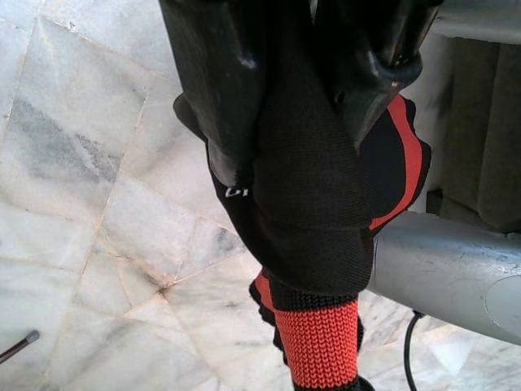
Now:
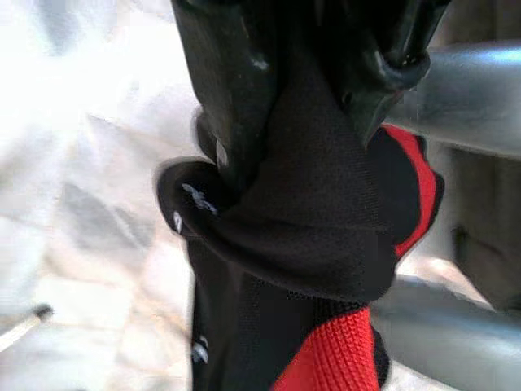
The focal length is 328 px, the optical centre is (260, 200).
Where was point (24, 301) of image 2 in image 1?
out of view
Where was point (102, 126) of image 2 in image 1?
[61, 35]
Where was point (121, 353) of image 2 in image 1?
[79, 294]
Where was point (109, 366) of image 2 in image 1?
[66, 307]
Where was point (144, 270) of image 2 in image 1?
[107, 206]
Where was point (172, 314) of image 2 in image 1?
[136, 256]
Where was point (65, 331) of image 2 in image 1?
[16, 267]
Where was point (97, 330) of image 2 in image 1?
[53, 268]
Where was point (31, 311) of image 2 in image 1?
out of view
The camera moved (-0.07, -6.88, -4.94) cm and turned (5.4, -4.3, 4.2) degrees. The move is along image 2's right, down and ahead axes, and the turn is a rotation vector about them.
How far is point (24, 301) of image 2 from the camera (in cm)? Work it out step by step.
Match in image 1: out of view, so can't triangulate
Depth: about 84.6 cm
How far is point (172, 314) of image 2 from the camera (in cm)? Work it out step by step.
Match in image 1: (136, 256)
Lens distortion: small
With the camera's turn undone = (136, 256) rotated by (-5.4, 4.3, -4.2) degrees = (167, 295)
Disparity in y = 295 - 314 = -19 px
Pixels from centre = 295 - 200 = 95 px
Depth = (focal length * move down - pixels from centre * move ahead) / disparity = (328 * (-6.88) - 95 * (-4.94)) / (-19) = (-2256.64 - (-469.3)) / (-19) = -1787.34 / (-19) = 94.1 cm
